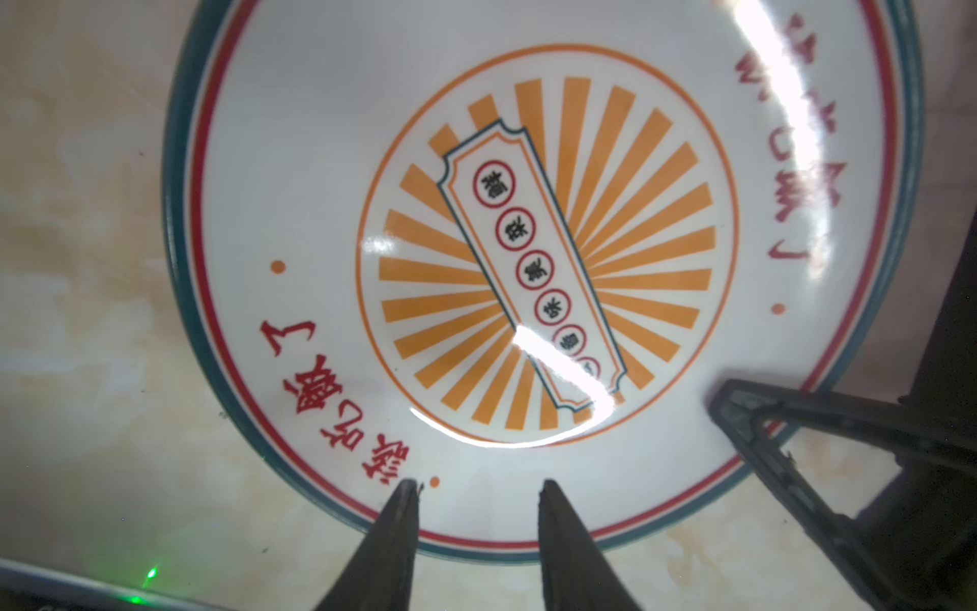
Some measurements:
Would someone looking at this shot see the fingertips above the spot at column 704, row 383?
no
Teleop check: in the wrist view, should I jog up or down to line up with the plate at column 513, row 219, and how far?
up by 6.3 cm
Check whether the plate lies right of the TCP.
yes
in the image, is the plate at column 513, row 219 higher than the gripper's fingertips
yes
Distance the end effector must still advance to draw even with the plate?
about 4.2 cm
